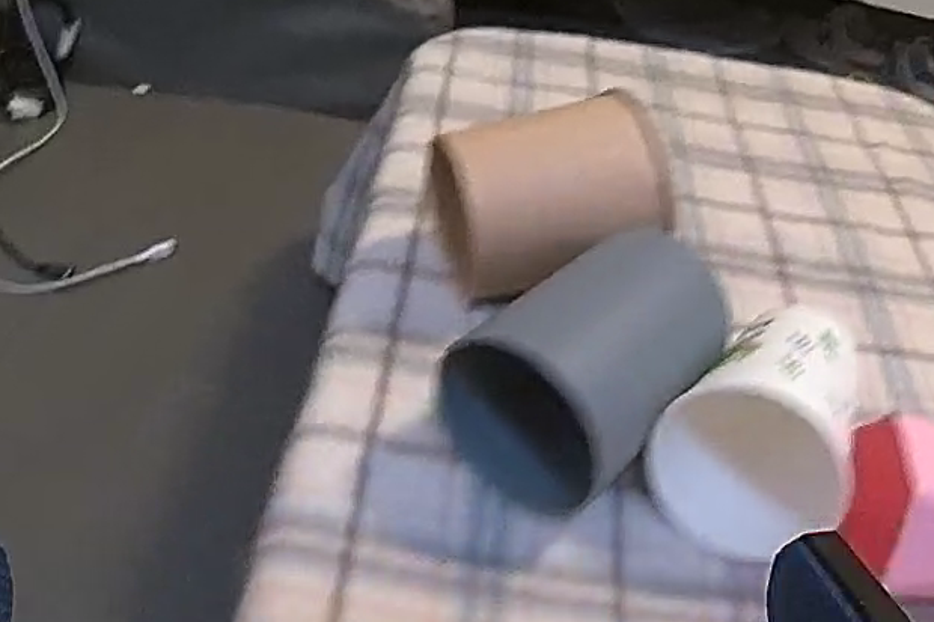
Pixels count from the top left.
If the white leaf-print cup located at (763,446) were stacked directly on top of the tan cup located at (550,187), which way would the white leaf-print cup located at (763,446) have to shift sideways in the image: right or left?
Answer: Left
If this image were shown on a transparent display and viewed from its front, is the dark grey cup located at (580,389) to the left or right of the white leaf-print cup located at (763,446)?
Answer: Left
